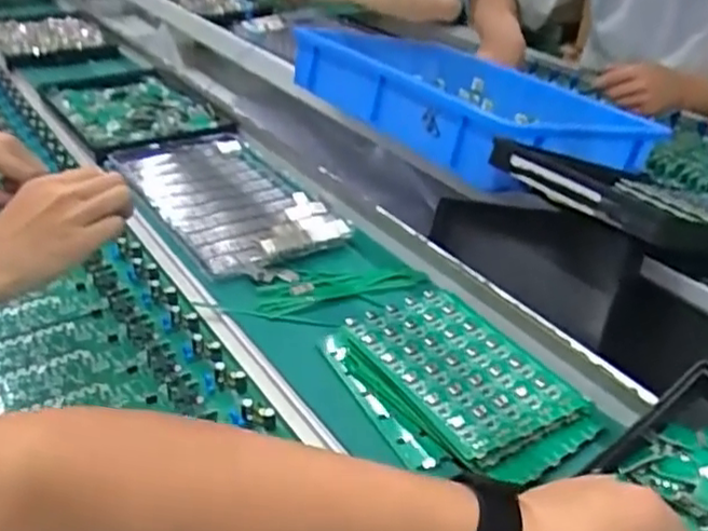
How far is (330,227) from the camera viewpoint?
75.0 centimetres

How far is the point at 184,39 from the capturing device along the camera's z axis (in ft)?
5.093

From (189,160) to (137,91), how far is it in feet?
0.725

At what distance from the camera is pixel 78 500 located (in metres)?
0.281

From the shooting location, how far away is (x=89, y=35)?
1.438 meters

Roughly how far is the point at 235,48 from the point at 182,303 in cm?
84.8

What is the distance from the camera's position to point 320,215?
0.776 m

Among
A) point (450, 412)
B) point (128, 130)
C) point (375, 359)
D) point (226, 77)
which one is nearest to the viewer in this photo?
point (450, 412)

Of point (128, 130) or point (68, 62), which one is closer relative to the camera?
point (128, 130)

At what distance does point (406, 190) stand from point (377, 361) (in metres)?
0.512

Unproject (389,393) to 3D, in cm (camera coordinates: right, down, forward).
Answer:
(2.6, 9.6, 54.6)

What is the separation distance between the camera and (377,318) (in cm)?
60.1

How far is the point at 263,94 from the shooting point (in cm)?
134.3

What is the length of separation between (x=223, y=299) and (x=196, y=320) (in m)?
0.038

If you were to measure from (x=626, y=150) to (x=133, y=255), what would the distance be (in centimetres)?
54.5

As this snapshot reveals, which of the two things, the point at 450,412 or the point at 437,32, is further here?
the point at 437,32

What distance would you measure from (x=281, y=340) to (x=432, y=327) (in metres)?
0.130

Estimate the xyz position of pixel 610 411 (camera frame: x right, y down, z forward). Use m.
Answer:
(0.201, 0.115, 0.568)

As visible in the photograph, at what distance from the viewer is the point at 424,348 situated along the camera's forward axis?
575 millimetres

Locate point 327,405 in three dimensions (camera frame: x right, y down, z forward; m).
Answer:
(-0.021, 0.110, 0.568)

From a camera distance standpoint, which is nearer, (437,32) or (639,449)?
(639,449)

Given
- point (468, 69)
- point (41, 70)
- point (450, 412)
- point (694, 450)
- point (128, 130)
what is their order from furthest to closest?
point (41, 70)
point (468, 69)
point (128, 130)
point (450, 412)
point (694, 450)

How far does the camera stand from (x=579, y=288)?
0.729 m
